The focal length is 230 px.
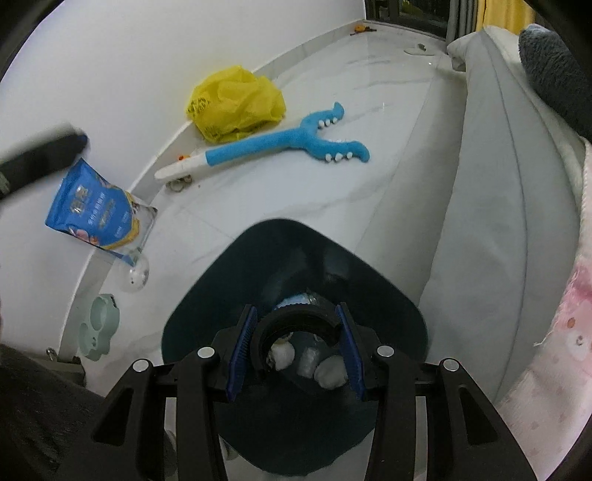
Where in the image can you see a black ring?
[264,338]

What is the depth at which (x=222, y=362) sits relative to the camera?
0.07 m

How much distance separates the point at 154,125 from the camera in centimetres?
58.1

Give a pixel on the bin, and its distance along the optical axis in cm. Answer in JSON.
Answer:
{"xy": [229, 273], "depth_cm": 25.5}

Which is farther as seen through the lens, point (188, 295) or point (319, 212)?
point (319, 212)

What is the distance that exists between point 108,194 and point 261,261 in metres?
0.56

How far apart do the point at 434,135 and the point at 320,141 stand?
1.298 ft

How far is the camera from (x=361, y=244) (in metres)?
0.50

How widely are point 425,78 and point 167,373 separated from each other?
49.79 inches

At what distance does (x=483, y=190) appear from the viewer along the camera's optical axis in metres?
0.17

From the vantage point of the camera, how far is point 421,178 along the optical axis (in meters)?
0.53

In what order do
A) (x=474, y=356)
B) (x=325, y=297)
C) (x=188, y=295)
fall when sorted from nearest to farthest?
(x=474, y=356)
(x=188, y=295)
(x=325, y=297)

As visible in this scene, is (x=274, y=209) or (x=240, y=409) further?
(x=274, y=209)

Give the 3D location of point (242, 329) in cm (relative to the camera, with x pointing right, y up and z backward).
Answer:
(-2.3, -3.5, -9.5)

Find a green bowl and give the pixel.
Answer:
[99,325]

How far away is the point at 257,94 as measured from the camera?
610 millimetres

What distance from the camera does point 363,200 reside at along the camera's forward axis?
541mm

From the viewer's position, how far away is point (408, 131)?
0.60m

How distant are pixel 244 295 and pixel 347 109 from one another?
2.382 ft

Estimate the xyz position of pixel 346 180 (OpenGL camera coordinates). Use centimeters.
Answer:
(13.6, 18.3, -57.2)
